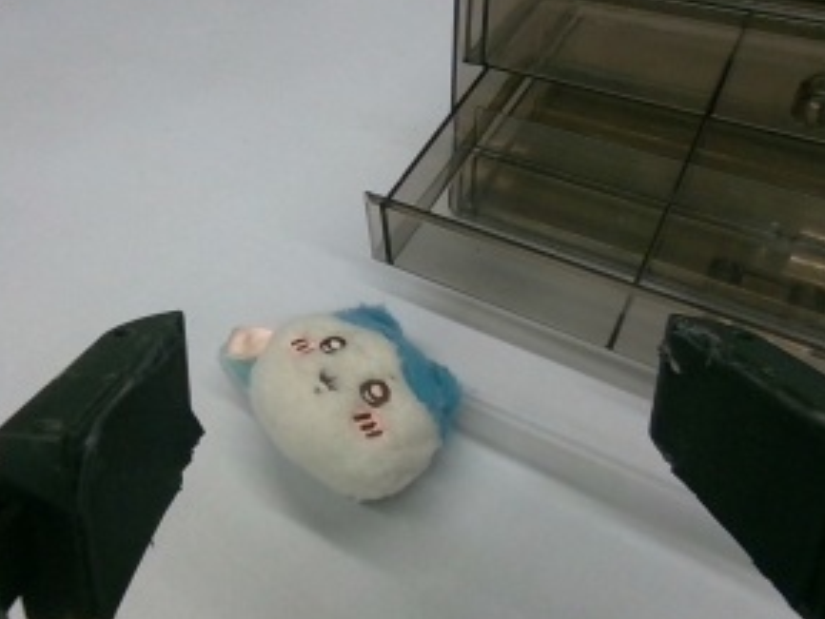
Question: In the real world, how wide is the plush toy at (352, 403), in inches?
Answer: Approx. 2.4 in.

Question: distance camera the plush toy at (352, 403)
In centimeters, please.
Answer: Approx. 17.1 cm.

